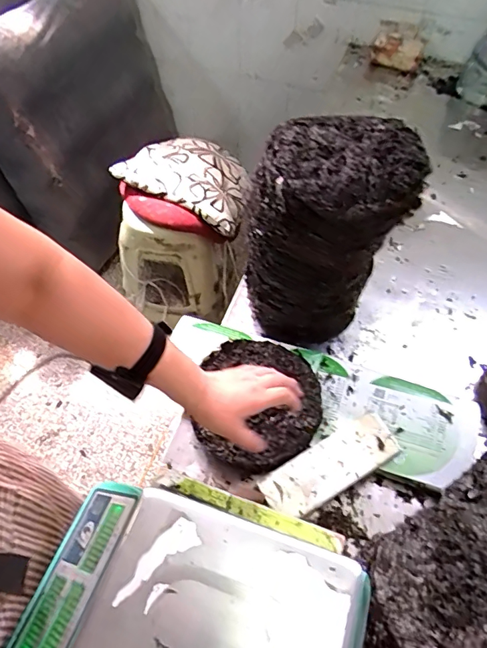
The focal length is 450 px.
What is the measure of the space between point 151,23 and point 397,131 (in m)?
1.384

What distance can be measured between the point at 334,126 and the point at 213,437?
1.524 ft

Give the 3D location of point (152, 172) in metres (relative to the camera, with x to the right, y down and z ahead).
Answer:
(-0.242, -0.403, 1.204)

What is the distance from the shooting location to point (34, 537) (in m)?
0.531

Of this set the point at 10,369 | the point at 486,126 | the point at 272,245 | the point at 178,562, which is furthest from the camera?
the point at 10,369

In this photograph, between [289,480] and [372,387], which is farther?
[372,387]

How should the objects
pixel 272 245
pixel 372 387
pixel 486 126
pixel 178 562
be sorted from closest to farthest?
1. pixel 178 562
2. pixel 272 245
3. pixel 372 387
4. pixel 486 126

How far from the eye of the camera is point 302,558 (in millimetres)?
440

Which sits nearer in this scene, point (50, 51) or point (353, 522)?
point (353, 522)

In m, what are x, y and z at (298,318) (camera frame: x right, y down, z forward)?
(0.090, -0.008, 0.750)

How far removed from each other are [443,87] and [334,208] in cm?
99.5

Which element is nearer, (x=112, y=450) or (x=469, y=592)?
(x=469, y=592)

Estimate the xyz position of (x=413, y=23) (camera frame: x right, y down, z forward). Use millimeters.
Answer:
(496, -881, 1329)

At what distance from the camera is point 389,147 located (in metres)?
0.578

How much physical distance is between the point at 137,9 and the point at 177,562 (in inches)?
69.80

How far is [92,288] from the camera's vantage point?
17.77 inches

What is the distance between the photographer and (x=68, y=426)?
1.360m

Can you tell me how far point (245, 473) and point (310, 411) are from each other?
13.3cm

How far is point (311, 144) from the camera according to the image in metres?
0.579

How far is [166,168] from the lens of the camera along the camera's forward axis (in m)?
1.215

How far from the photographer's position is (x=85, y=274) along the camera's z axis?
44.8 centimetres

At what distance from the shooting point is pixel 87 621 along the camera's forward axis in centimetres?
41.3

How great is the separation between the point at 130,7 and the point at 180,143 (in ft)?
2.226
